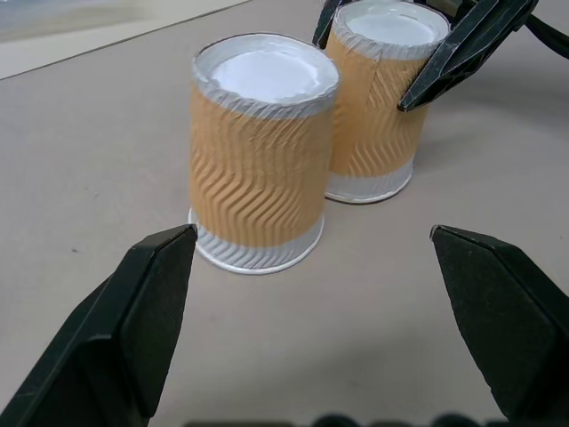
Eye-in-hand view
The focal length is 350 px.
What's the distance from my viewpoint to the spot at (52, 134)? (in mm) 244 millimetres.
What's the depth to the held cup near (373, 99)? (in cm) 17.3 centimetres.
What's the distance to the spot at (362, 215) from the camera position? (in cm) 22.1 centimetres.
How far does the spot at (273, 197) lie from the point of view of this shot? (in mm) 154 millimetres.
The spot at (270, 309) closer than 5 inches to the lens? No.
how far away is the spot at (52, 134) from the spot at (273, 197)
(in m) 0.189 metres.
